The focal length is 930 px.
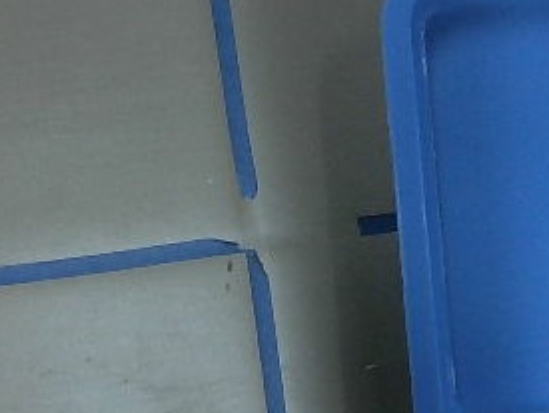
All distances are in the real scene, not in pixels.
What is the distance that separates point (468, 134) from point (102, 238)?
20.1cm

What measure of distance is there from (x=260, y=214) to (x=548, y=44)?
175 mm

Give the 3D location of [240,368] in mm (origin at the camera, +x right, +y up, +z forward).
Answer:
(-18, -86, 499)

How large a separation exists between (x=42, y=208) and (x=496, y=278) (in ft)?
0.80

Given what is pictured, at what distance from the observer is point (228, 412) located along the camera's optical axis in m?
0.50

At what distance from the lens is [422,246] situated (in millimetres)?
458

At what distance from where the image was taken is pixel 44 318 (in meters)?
0.50

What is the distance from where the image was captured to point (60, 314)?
19.69 inches

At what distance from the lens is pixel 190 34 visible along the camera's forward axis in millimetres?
487

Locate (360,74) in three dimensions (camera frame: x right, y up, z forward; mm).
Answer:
(45, 70, 485)

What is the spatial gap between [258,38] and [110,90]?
0.273ft

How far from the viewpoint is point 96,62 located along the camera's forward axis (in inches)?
19.29

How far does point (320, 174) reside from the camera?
49.0 centimetres

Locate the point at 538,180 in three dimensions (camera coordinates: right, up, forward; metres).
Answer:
(0.138, 0.014, 0.485)

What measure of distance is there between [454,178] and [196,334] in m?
0.16

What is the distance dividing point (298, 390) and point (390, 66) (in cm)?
17.8

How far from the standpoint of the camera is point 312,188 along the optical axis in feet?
1.61

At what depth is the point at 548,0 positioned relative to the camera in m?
0.48
